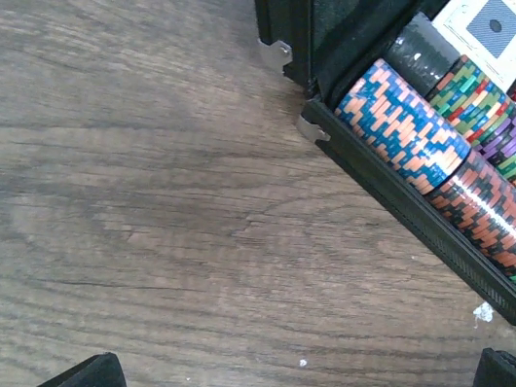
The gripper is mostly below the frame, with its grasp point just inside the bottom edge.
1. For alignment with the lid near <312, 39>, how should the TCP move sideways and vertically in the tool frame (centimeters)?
0.6 cm right, 8.0 cm up
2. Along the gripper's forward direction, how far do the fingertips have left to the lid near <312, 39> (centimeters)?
Roughly 11.8 cm
